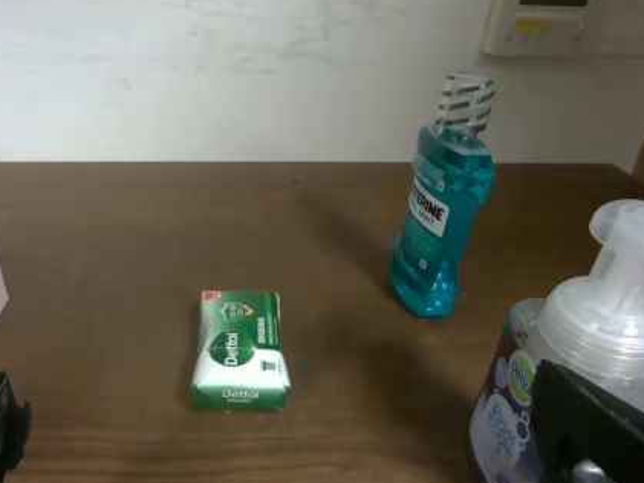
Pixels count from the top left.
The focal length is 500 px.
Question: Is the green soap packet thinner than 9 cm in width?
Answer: yes

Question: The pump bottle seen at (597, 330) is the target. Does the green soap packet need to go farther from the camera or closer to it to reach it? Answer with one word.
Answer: closer

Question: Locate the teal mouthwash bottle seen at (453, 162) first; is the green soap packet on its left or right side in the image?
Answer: left

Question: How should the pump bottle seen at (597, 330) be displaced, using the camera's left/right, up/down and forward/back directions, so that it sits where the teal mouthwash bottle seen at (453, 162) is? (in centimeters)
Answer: left 0.2 cm, then up 8.0 cm, then forward 13.6 cm

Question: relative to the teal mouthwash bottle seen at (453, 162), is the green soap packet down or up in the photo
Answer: down

